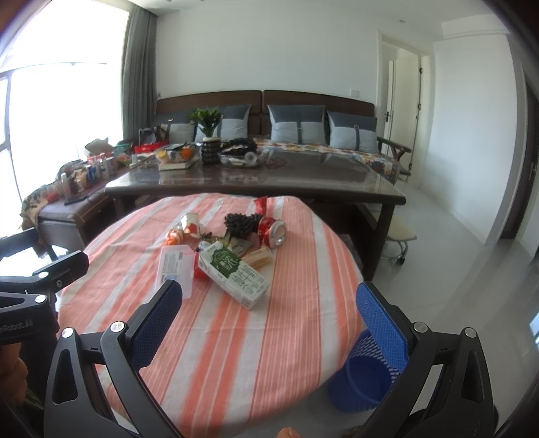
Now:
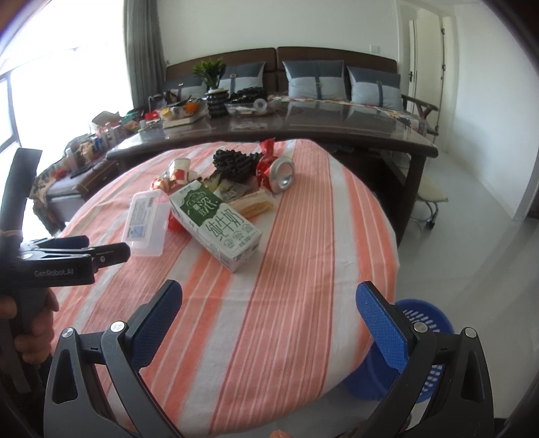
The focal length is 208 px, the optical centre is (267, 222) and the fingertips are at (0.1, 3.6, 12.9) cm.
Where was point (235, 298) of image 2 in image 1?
[254, 327]
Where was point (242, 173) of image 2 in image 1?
[247, 233]
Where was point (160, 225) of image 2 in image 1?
[188, 274]
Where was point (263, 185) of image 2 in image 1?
[264, 243]
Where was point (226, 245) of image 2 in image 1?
[247, 292]
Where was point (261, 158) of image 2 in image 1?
[261, 220]
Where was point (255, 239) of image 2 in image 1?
[266, 287]
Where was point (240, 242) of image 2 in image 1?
[257, 289]
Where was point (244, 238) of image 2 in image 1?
[259, 287]
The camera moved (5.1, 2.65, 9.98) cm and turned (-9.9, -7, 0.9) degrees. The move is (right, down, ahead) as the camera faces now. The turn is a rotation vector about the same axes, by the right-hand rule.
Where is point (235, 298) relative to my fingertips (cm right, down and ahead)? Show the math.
In image 1: (254, 327)
Lens distortion: small
Corrected for the turn = (254, 327) rotated by (9.9, 7, -0.9) degrees = (281, 285)
Shift in x = 281 - 235 = 46 px
Pixels from centre = 281 - 267 = 14 px
Depth = (focal length * move right - pixels from centre * move ahead) / shift = (208 * 5.1 - 14 * 9.98) / 46 = (1060.8 - 139.72) / 46 = 921.08 / 46 = 20.0 cm
Right of the camera: about -3.2 cm
Down from the camera: about 7.7 cm
From the fingertips = (right, down, depth) - fingertips = (-3.2, 7.7, 20.0) - (0.1, 3.6, 12.9) = (-3.3, 4.1, 7.1) cm
Between the fingers? no
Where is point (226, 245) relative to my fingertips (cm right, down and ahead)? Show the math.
In image 1: (247, 292)
Lens distortion: small
Corrected for the turn = (247, 292) rotated by (9.9, 7, -0.9) degrees = (274, 254)
Shift in x = 274 - 226 = 48 px
Pixels from centre = 274 - 267 = 7 px
Depth = (focal length * move right - pixels from centre * move ahead) / shift = (208 * 5.1 - 7 * 9.98) / 48 = (1060.8 - 69.86) / 48 = 990.94 / 48 = 20.6 cm
Right of the camera = (x - centre x) * depth / focal length = (226 - 267) * 20.6 / 208 = -4.1 cm
Down from the camera = (y - centre y) * depth / focal length = (245 - 222) * 20.6 / 208 = 2.3 cm
From the fingertips = (right, down, depth) - fingertips = (-4.1, 2.3, 20.6) - (0.1, 3.6, 12.9) = (-4.2, -1.3, 7.7) cm
Between the fingers? no
